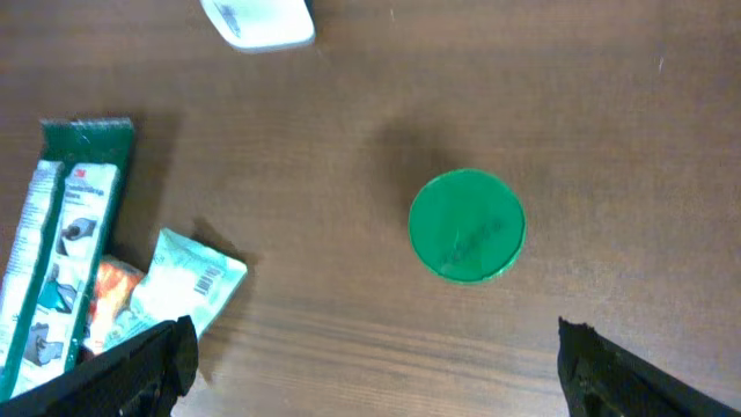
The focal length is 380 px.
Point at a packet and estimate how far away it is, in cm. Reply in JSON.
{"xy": [191, 282], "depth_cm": 30.8}
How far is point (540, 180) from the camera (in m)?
0.290
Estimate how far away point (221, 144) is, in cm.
35.5
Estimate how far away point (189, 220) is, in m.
0.350
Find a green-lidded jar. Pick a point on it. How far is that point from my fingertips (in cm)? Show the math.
Where the fingertips would meet: at (366, 345), depth: about 9.5 cm
Green-lidded jar: at (467, 213), depth: about 21.3 cm
Ahead = object depth - fingertip depth = 21.3 - 9.5 = 11.8 cm
Right of the fingertips: about 5.7 cm
Down from the fingertips: about -3.1 cm
Total distance = sqrt(ahead^2 + right^2 + down^2) = sqrt(11.8^2 + 5.7^2 + (-3.1)^2) = 13.5 cm
